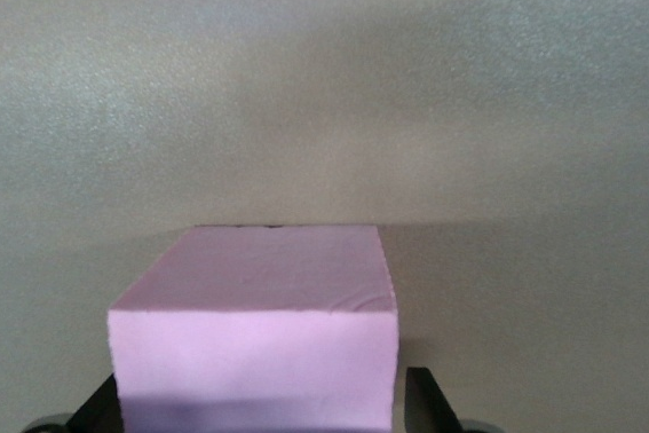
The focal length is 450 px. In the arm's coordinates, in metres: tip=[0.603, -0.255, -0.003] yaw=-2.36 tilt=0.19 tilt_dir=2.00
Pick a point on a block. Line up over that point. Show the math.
Block: at (255, 339)
Going straight down, the gripper lands at: (276, 386)
Gap right in the picture ≈ 0.005 m (as if seen from straight overhead; perspective puts the point's pixel left of the landing spot)
Gap up in the picture ≈ 0.054 m
Picture right, in the arm's axes = (cos(yaw), sin(yaw)) = (cos(-2.36), sin(-2.36)) = (-0.710, -0.704)
Picture up, in the arm's axes = (-sin(yaw), cos(yaw)) = (0.704, -0.710)
Move = gap right * picture right + gap up * picture up = 0.005 * (-0.710, -0.704) + 0.054 * (0.704, -0.710) = (0.034, -0.042) m
Goal = tip + move = (0.603, -0.255) + (0.034, -0.042) = (0.637, -0.297) m
Distance to move = sqrt(0.034^2 + (-0.042)^2) = 0.054 m
Lined up to begin with (within 0.02 m)? 0.054 >= 0.02, so no
